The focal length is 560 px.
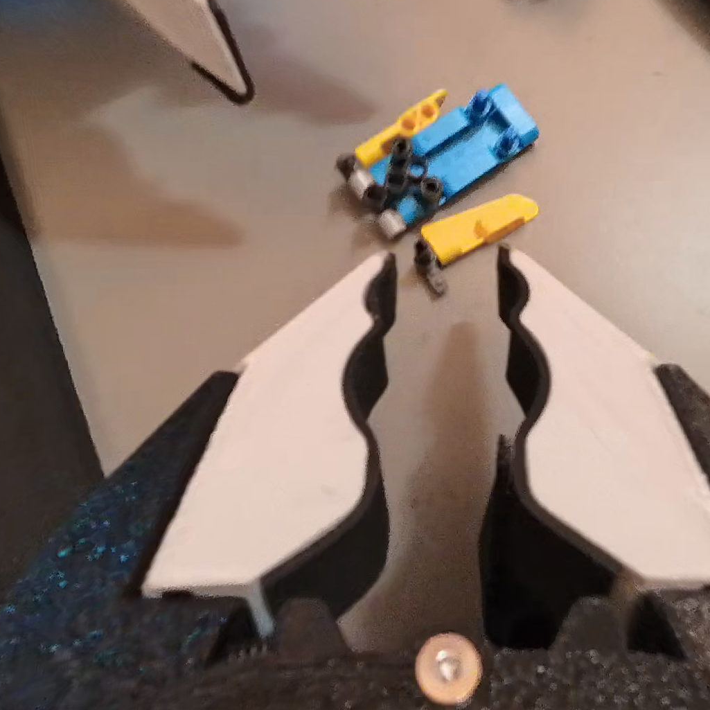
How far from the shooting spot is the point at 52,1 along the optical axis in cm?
25.1

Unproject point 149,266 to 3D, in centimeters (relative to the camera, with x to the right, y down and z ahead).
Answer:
(-6.7, -3.2, 20.8)

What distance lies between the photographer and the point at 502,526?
158 mm

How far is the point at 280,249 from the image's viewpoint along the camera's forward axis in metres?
0.20

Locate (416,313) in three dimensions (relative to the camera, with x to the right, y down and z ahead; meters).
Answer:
(0.022, -0.014, 0.180)

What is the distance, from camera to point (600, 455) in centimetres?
7.4

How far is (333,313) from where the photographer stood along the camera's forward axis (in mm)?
109

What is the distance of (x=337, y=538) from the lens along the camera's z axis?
0.233 ft

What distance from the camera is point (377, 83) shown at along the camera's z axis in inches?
8.10

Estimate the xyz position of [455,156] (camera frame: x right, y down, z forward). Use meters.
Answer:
(0.036, -0.069, 0.185)

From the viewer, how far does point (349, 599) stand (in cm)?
7.9

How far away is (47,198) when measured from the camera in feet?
0.74

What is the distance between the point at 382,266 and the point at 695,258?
11.1 centimetres
